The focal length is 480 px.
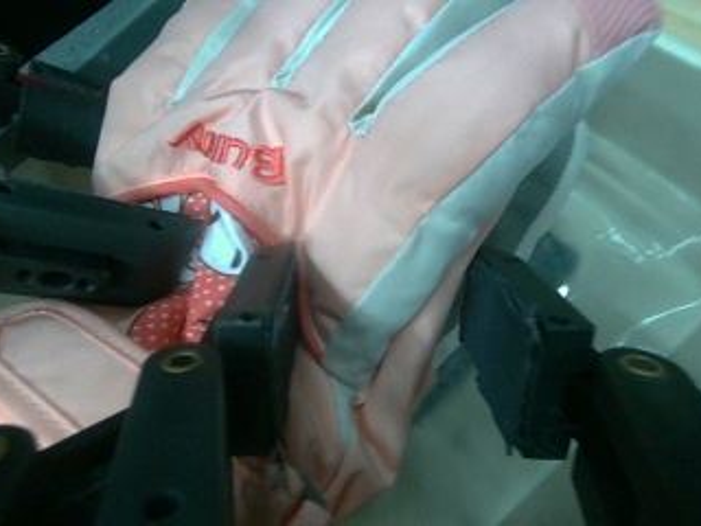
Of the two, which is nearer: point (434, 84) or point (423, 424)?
point (434, 84)

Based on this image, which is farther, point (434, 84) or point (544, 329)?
point (434, 84)

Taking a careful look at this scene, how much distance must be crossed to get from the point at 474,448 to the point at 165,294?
0.395 feet

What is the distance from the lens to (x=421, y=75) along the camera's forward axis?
3.64 inches

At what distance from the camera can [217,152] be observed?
10.3 cm

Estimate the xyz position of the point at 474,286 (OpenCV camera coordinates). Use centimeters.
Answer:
(2.4, 0.4, 9.3)

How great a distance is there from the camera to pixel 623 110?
0.568 feet

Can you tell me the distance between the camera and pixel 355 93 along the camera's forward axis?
0.098m

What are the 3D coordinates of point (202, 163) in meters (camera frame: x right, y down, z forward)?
(-0.033, -0.022, 0.105)

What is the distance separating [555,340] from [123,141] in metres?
0.100

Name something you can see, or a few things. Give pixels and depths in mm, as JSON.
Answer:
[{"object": "glove", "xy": [353, 143], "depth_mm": 96}]

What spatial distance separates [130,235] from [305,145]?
38 mm

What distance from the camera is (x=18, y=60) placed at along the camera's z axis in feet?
0.377

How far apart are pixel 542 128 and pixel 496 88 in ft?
0.046

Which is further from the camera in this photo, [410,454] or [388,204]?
[410,454]

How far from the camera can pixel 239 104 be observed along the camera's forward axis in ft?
0.340

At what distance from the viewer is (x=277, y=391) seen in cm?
7.0

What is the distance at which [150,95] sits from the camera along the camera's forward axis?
0.112 metres
